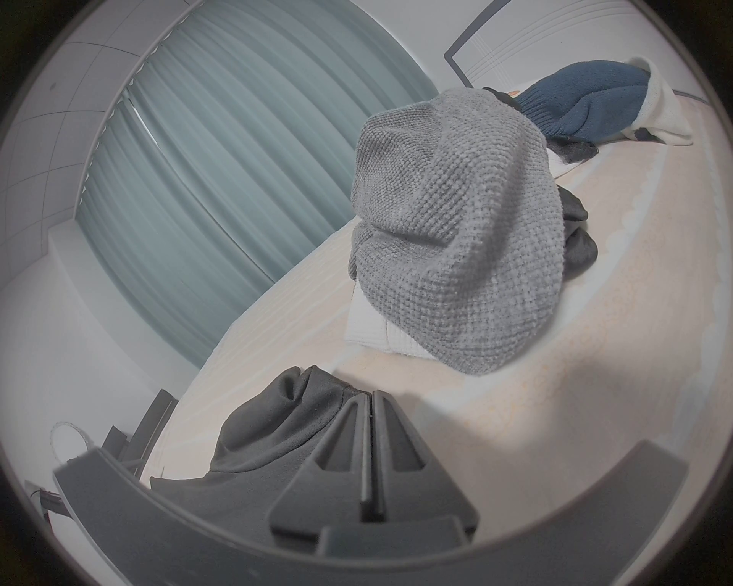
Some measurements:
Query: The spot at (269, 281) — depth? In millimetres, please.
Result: The camera is 1357 mm from the spot at (269, 281).
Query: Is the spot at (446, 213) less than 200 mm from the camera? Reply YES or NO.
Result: YES
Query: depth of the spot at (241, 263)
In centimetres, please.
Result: The depth is 128.7 cm.
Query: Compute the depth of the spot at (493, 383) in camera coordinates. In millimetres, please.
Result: I'd say 74 mm.
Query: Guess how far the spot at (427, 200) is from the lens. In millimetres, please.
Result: I'd estimate 74 mm.
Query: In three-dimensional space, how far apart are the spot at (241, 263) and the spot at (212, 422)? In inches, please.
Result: My estimate is 51.7 in.
